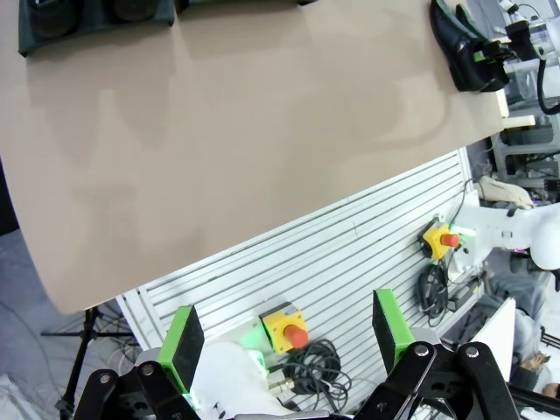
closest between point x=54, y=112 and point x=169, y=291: point x=54, y=112
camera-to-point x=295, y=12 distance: 47.4 centimeters
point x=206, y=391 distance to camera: 49.2 centimeters
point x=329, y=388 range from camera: 68.9 centimeters
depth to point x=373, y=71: 55.3 centimeters
